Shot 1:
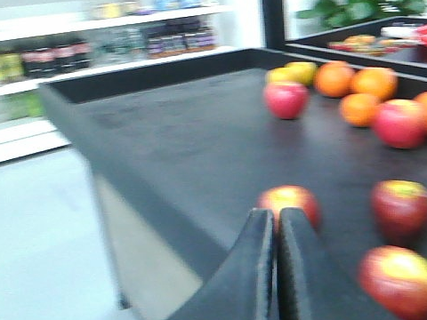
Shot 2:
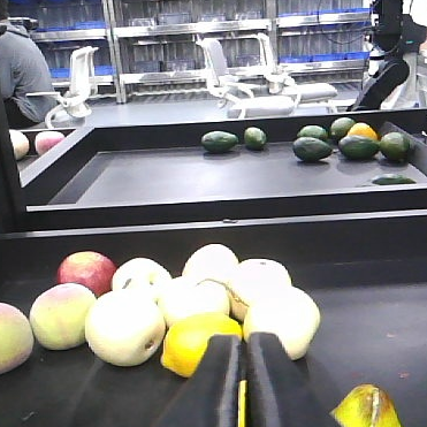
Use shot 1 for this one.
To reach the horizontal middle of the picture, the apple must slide left.
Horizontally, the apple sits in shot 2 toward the left.
